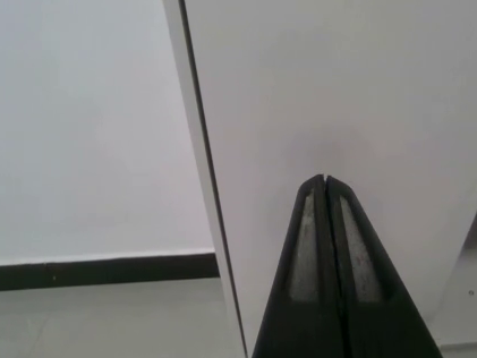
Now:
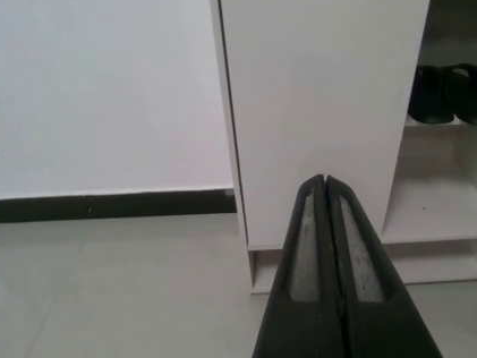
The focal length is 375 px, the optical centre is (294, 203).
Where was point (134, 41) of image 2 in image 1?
[91, 85]
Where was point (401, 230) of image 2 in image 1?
[443, 326]
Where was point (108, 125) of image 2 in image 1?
[66, 184]
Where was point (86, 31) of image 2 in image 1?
[26, 73]
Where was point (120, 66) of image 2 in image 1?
[75, 116]
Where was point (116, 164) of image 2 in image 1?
[81, 228]
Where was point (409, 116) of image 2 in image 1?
hidden
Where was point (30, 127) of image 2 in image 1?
out of view
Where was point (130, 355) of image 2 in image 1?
out of view
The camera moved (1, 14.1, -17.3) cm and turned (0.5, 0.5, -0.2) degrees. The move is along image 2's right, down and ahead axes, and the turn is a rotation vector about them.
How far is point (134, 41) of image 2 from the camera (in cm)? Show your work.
Match in image 1: (91, 85)
Lens distortion: small
Without the rotation = (91, 85) rotated by (-0.5, -0.5, 0.2) degrees = (88, 87)
Parallax in x = 88 - 134 = -46 px
Pixels from centre = 88 - 294 = -206 px
Depth = (focal length * move right - pixels from centre * move ahead) / parallax = (375 * 1 - (-206) * (-17.3)) / (-46) = (375 - 3563.8) / (-46) = -3188.8 / (-46) = 69.3 cm
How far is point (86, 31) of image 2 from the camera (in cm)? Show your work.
Match in image 1: (26, 73)
Lens distortion: small
Without the rotation = (26, 73) rotated by (-0.5, -0.5, 0.2) degrees = (22, 75)
Parallax in x = 22 - 86 = -64 px
Pixels from centre = 22 - 294 = -272 px
Depth = (focal length * move right - pixels from centre * move ahead) / parallax = (375 * 1 - (-272) * (-17.3)) / (-64) = (375 - 4705.6) / (-64) = -4330.6 / (-64) = 67.7 cm
